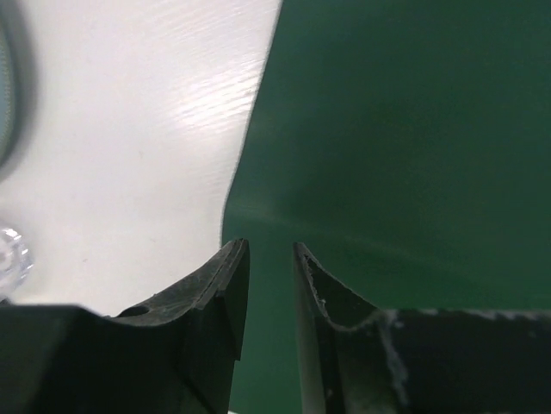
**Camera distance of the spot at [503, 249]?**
~21.6 centimetres

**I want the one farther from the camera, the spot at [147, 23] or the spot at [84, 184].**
the spot at [84, 184]

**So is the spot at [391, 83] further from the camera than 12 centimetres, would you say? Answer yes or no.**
yes

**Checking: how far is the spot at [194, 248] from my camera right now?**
~25.7 centimetres

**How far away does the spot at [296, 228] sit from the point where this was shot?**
~23.3 centimetres

